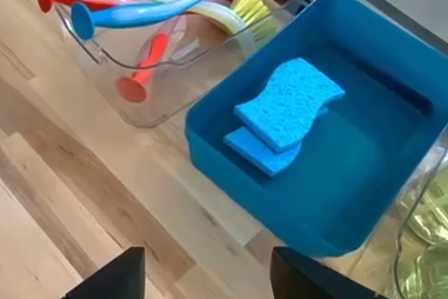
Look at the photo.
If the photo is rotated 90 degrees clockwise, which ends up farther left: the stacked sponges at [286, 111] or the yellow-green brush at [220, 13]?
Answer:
the stacked sponges
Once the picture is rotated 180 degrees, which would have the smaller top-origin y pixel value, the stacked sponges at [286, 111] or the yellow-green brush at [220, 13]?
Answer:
the stacked sponges
